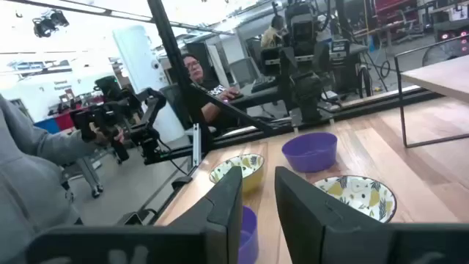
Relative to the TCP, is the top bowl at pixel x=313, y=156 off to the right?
yes
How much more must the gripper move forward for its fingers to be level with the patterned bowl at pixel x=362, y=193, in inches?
Around 7.0 inches to go.
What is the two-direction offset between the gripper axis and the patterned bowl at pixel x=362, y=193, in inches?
It's 6.4 inches right and 5.3 inches down in the gripper's frame.
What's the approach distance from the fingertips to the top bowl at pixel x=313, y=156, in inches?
That'd be 12.8 inches.
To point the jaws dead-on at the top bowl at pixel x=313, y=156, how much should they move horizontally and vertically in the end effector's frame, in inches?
The alignment correction needed for the top bowl at pixel x=313, y=156 in gripper coordinates is 5.6 inches right and 5.9 inches down.
